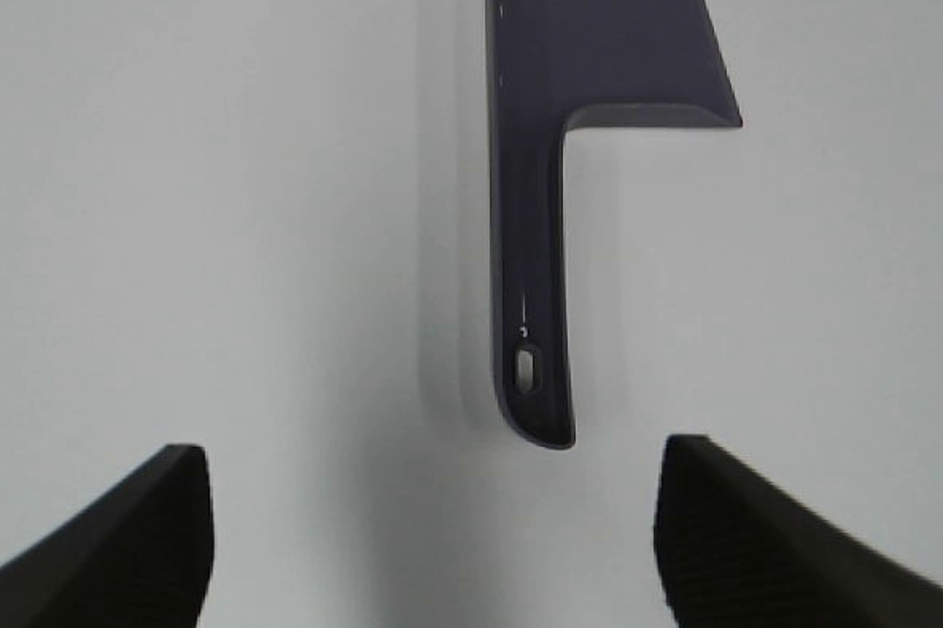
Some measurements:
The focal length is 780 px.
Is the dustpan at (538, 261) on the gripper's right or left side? Right
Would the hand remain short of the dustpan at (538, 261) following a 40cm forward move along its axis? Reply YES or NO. NO
